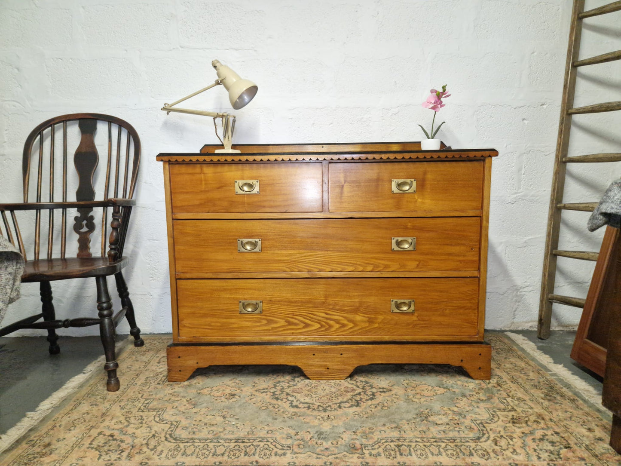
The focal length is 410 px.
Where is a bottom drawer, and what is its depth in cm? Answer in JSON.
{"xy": [327, 310], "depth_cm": 141.8}
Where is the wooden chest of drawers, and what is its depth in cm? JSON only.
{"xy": [328, 256], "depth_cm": 140.1}
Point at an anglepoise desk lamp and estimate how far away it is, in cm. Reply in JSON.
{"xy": [234, 97], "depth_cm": 143.4}
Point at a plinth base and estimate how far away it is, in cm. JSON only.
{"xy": [328, 357], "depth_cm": 143.1}
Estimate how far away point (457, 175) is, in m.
1.361
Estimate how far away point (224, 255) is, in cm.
140.2
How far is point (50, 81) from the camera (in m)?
1.778
